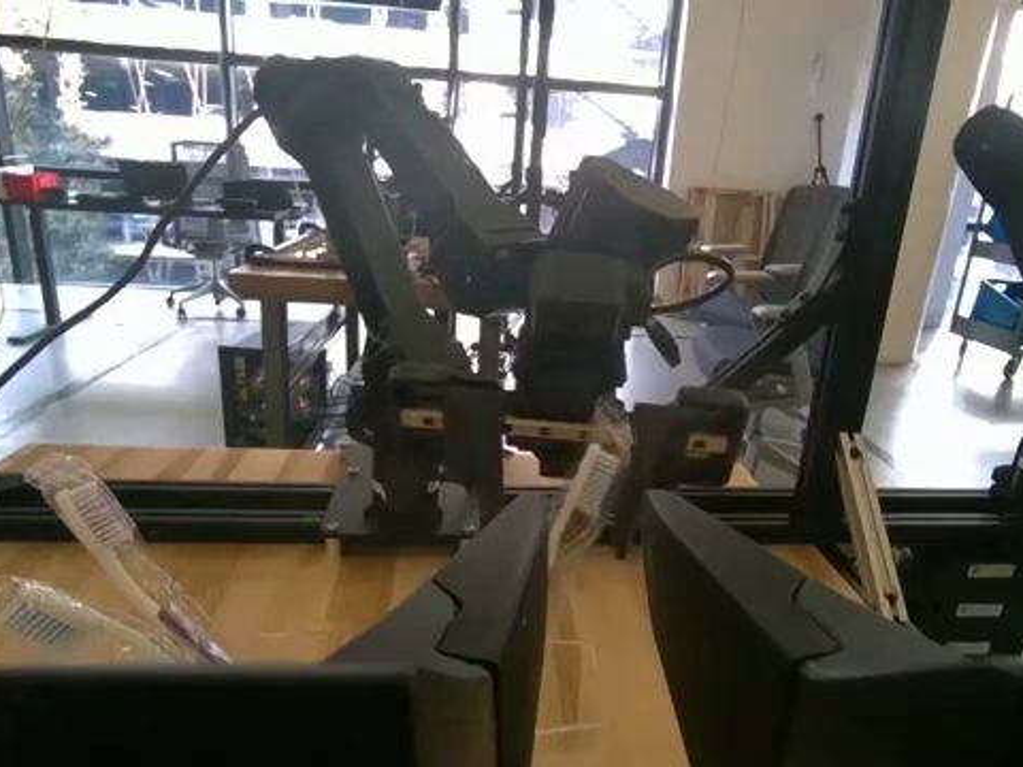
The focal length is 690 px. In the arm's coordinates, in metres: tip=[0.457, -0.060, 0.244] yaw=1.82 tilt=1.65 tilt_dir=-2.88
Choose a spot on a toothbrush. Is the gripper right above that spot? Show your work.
Toothbrush: at (94, 518)
Where the gripper would land: below the image
Offset right in the image ≈ -0.188 m
Offset up in the image ≈ 0.155 m
Image right, in the arm's axes = (cos(yaw), sin(yaw)) = (cos(1.82), sin(1.82)) = (-0.247, 0.969)
Image up, in the arm's axes = (-sin(yaw), cos(yaw)) = (-0.969, -0.247)
Move = offset right × image right + offset up × image up = -0.188 × (-0.247, 0.969) + 0.155 × (-0.969, -0.247) = (-0.104, -0.220) m
Target = tip + move = (0.457, -0.060) + (-0.104, -0.220) = (0.353, -0.280) m
Distance to move = √((-0.104)² + (-0.220)²) = 0.243 m
Lined up (within 0.02 m)? 0.243 ≥ 0.02, so no
